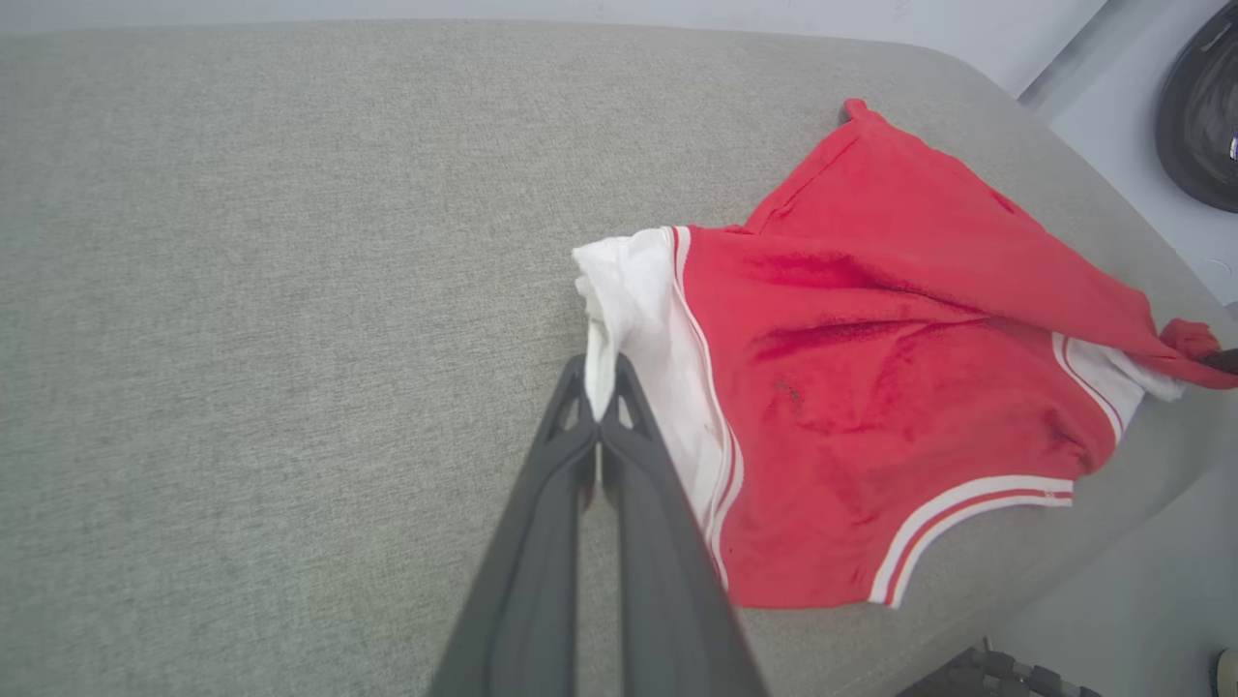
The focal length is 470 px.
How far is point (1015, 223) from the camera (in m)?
0.32
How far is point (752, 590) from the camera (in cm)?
19.0
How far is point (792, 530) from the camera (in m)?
0.20
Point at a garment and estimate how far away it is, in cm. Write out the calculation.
Pixel: (896, 361)
Opposite edges: (789, 177), (984, 510)
Size in the image = √((984 - 789)² + (510 - 177)²) = 386 px
Physical size ≈ 22.0 cm
Depth = focal length × physical size / size in the image = 470 × 22.0 / 386 = 26.8 cm
